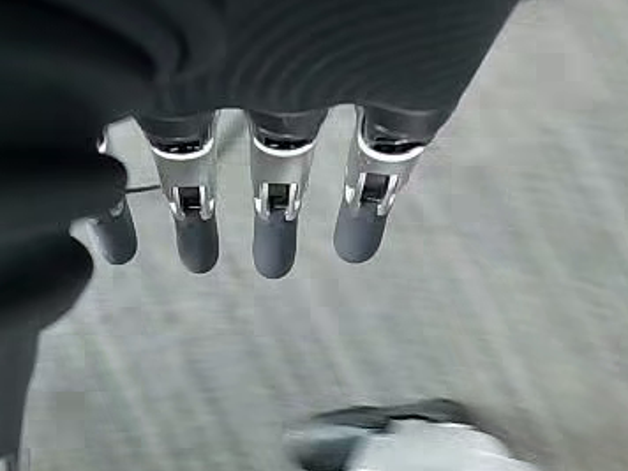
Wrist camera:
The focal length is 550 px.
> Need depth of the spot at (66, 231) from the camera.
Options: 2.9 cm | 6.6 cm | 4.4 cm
6.6 cm
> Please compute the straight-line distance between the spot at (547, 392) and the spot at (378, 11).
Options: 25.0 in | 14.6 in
25.0 in
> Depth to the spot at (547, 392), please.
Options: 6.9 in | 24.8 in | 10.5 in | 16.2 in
24.8 in
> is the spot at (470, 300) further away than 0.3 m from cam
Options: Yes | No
Yes
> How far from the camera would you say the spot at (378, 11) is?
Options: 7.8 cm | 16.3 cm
7.8 cm
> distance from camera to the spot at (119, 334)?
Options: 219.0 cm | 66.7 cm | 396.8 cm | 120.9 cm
66.7 cm
